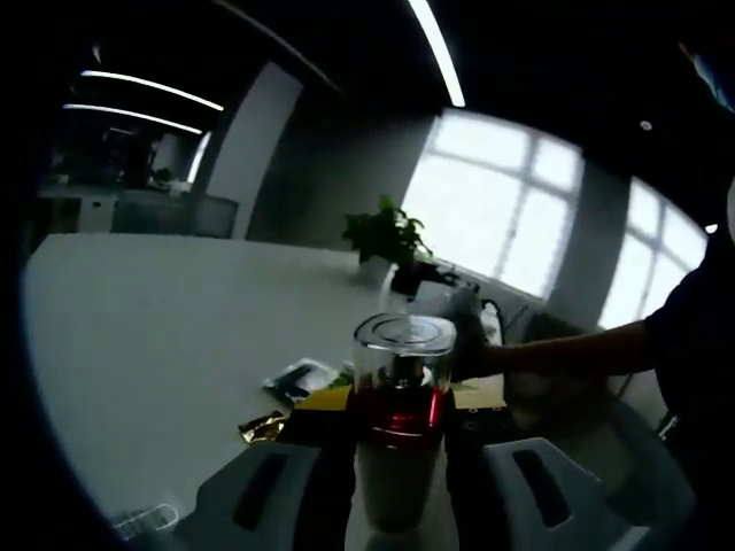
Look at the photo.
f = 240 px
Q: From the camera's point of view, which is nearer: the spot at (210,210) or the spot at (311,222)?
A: the spot at (210,210)
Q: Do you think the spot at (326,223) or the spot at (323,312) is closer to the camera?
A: the spot at (323,312)
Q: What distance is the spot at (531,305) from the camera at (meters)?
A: 2.01 metres
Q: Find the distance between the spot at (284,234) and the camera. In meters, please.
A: 2.83 metres
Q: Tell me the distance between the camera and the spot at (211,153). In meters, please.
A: 1.72 metres
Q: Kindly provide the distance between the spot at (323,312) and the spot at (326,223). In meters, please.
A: 2.27 metres
